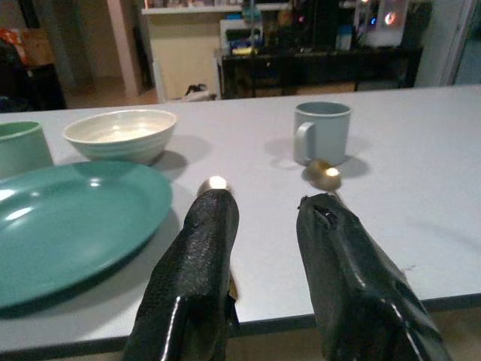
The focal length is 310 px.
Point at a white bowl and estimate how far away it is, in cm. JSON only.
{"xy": [120, 133], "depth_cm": 49.6}
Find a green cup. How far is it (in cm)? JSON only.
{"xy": [18, 148], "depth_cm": 36.5}
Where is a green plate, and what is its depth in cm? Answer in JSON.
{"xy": [67, 225], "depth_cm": 31.4}
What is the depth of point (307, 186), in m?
0.387
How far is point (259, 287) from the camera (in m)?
0.246
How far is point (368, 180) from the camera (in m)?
0.394
